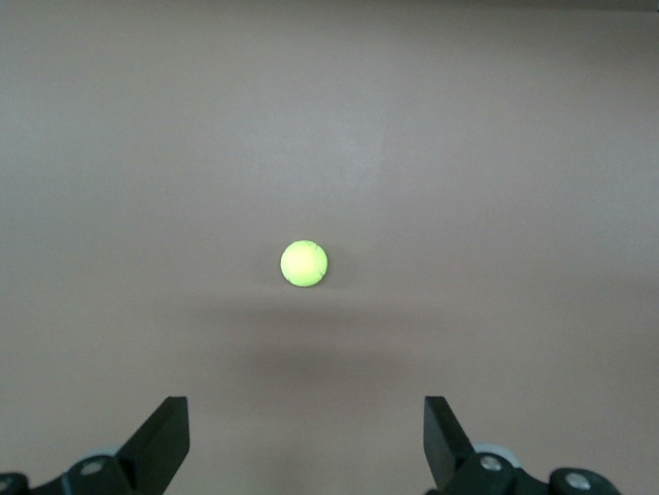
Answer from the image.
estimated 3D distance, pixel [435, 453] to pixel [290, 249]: 44.2cm
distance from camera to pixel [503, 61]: 57.8cm
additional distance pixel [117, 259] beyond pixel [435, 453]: 46.6cm
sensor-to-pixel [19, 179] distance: 59.1cm
